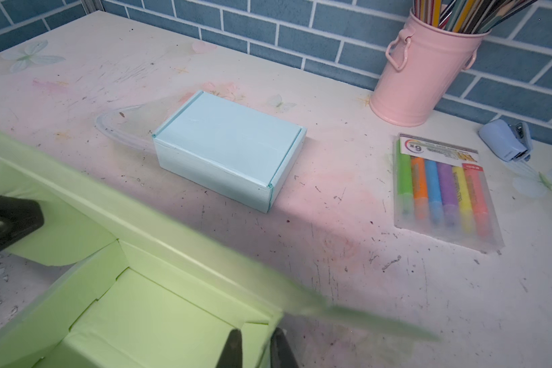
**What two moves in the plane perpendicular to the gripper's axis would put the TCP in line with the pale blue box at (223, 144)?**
Left 3cm, then up 3cm

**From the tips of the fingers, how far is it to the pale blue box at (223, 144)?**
About 20cm

